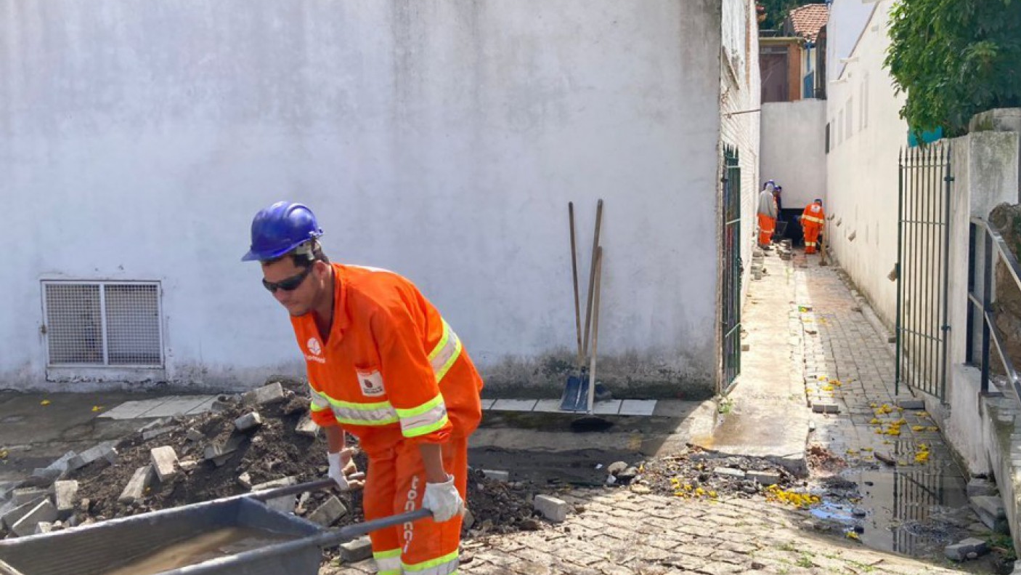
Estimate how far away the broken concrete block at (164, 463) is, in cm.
592.6
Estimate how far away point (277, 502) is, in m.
5.699
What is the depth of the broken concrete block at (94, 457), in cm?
639.8
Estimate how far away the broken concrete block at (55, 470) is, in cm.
674.2
